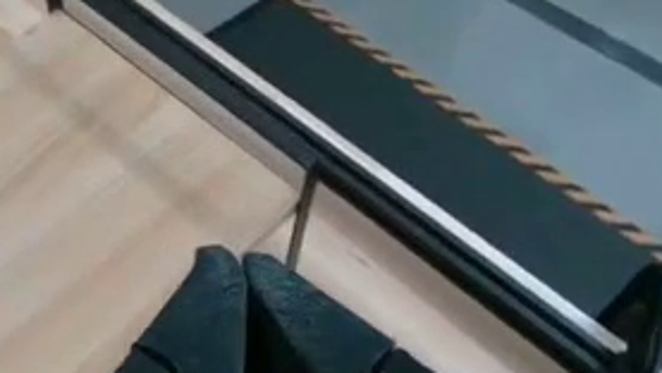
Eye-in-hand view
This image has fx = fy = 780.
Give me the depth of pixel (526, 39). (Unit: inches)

81.6 inches

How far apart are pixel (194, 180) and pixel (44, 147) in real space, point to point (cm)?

8.4 centimeters

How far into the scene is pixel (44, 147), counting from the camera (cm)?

39.2 centimeters

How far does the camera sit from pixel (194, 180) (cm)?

39.5 centimeters

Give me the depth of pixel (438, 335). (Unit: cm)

52.5 centimeters

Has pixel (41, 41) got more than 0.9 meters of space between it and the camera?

no

